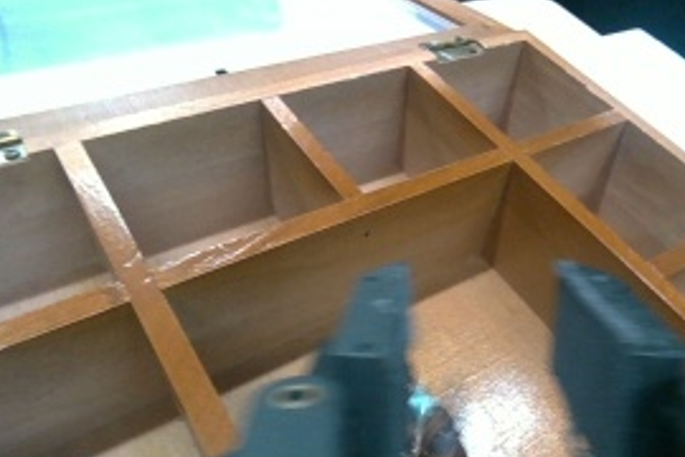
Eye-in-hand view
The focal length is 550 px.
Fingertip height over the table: 7.7 centimeters
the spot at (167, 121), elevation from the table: 5.3 centimeters
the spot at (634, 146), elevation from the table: 4.5 centimeters
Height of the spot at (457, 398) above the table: 0.0 centimeters
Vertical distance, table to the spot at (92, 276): 0.0 centimeters
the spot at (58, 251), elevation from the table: 1.6 centimeters
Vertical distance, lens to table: 16.6 centimeters
